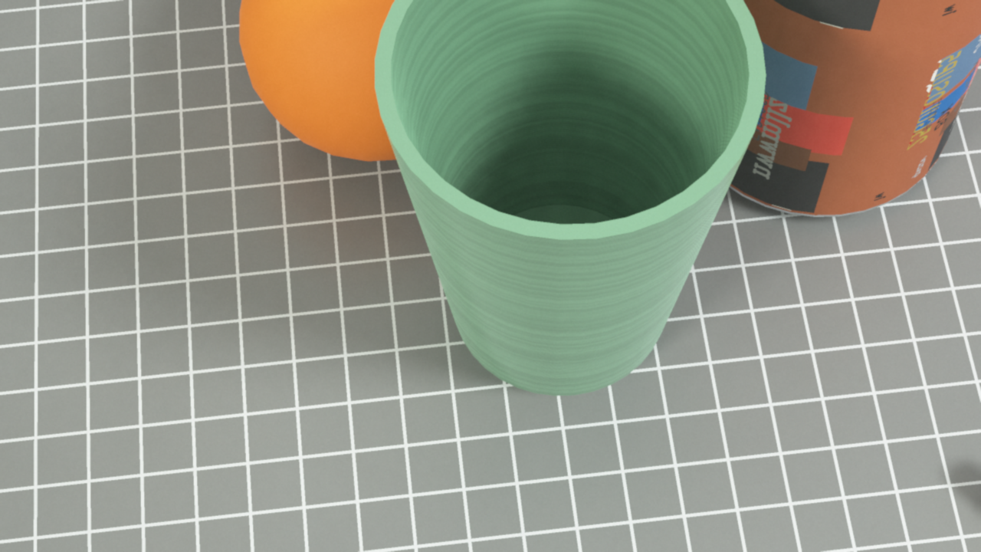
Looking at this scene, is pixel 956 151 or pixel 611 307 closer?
pixel 611 307

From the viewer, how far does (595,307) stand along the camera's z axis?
334mm

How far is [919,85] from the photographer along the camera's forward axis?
1.169ft

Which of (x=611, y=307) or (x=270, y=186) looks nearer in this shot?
(x=611, y=307)

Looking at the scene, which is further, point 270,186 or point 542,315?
point 270,186

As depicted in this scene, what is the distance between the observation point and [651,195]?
38.4 cm

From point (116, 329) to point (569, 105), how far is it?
0.379 feet

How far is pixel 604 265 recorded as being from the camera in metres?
0.312

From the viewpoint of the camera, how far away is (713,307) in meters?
0.397

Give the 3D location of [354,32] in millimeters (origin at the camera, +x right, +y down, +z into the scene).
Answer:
(-29, -52, 370)

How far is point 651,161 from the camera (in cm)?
37.6

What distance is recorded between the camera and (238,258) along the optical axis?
405mm

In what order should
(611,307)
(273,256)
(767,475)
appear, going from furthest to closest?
(273,256) > (767,475) > (611,307)

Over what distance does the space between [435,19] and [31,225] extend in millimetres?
130

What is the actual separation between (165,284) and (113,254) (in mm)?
15

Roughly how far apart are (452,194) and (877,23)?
0.093 m

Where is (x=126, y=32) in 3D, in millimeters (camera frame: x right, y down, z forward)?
(-91, -61, 434)

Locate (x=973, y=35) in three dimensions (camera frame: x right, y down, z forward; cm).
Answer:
(9.7, -4.8, 35.0)

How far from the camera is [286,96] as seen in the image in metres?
0.382

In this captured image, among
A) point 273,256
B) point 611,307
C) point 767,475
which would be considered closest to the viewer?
point 611,307

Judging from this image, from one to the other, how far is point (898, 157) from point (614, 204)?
6.4cm

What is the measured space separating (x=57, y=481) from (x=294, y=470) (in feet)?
0.170

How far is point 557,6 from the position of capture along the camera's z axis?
13.71 inches
